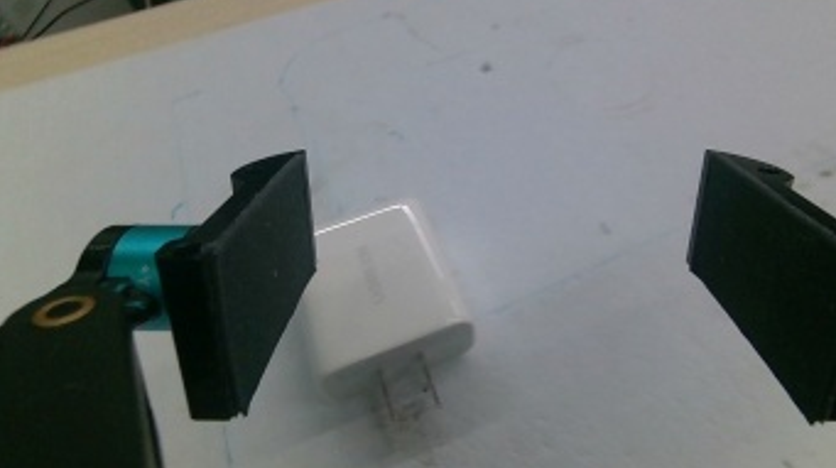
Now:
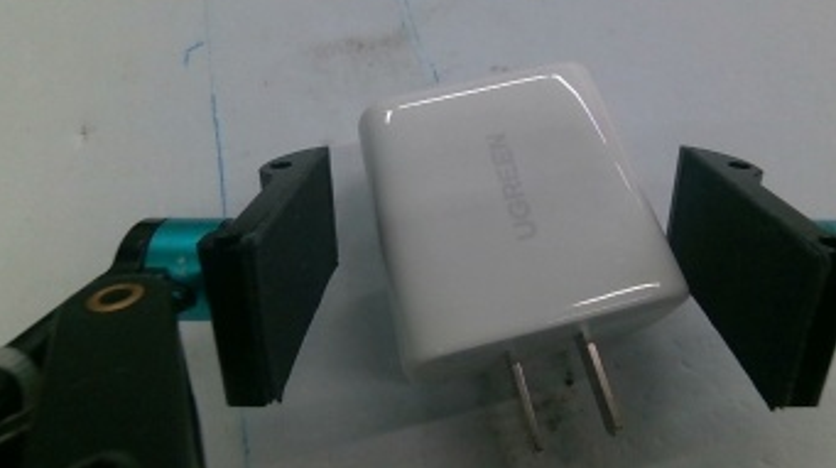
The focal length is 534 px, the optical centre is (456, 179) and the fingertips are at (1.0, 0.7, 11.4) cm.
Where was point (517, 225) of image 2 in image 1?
[374, 296]
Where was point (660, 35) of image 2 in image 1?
[486, 164]
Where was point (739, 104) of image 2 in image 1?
[534, 205]
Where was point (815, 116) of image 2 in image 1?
[579, 206]
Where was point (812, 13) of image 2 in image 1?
[582, 138]
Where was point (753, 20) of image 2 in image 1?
[545, 147]
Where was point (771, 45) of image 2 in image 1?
[555, 163]
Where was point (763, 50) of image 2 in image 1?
[551, 167]
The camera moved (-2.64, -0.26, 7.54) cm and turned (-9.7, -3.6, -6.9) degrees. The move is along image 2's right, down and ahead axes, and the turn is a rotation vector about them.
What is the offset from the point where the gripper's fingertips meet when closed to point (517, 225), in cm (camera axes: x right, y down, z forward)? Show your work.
In image 1: (374, 296)
Lens distortion: small
Corrected for the turn = (374, 296) rotated by (9.7, 3.6, 6.9) degrees = (402, 195)
Shift in x = 402 - 517 = -115 px
Pixels from centre = 402 - 456 = -54 px
Depth = (focal length * move right - pixels from centre * move ahead) / shift = (534 * (-2.64) - (-54) * 7.54) / (-115) = (-1409.76 - (-407.16)) / (-115) = -1002.6 / (-115) = 8.7 cm
Right of the camera = (x - centre x) * depth / focal length = (517 - 456) * 8.7 / 534 = 1.0 cm
Down from the camera = (y - centre y) * depth / focal length = (225 - 179) * 8.7 / 534 = 0.7 cm
Offset = (right, down, depth) - fingertips = (1.0, 0.7, 8.7) - (1.0, 0.7, 11.4) = (0.0, 0.0, -2.7) cm
Between the fingers? maybe
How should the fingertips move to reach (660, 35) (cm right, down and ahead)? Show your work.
In image 1: (486, 164)
Lens distortion: small
Corrected for the turn = (486, 164) rotated by (9.7, 3.6, 6.9) degrees = (528, 78)
Shift in x = 528 - 660 = -132 px
Pixels from centre = 528 - 456 = 72 px
Depth = (focal length * move right - pixels from centre * move ahead) / shift = (534 * (-2.64) - 72 * 7.54) / (-132) = (-1409.76 - 542.88) / (-132) = -1952.64 / (-132) = 14.8 cm
Right of the camera = (x - centre x) * depth / focal length = (660 - 456) * 14.8 / 534 = 5.7 cm
Down from the camera = (y - centre y) * depth / focal length = (35 - 179) * 14.8 / 534 = -4.0 cm
Offset = (right, down, depth) - fingertips = (5.7, -4.0, 14.8) - (1.0, 0.7, 11.4) = (4.7, -4.7, 3.4) cm
Between the fingers? no
